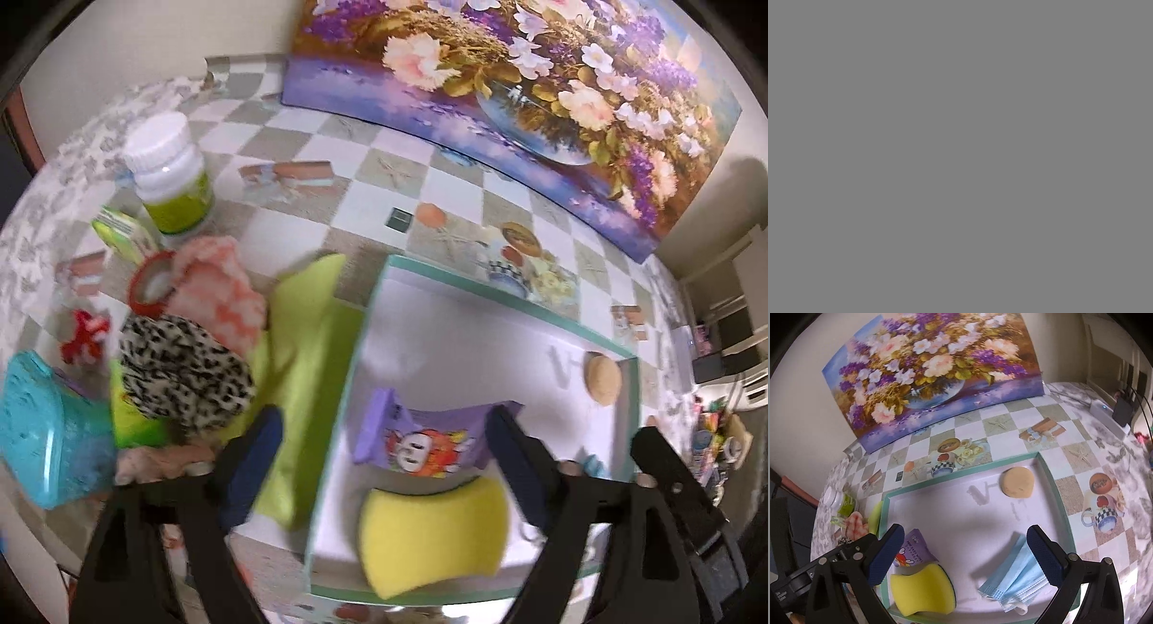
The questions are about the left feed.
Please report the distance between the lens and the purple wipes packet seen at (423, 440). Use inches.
around 5.8 inches
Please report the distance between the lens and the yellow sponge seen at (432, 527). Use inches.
around 5.6 inches
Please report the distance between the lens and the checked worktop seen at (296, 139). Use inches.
around 10.2 inches
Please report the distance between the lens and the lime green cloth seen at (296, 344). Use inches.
around 6.5 inches
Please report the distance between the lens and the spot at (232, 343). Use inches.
around 6.0 inches
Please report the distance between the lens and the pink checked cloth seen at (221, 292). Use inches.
around 5.8 inches
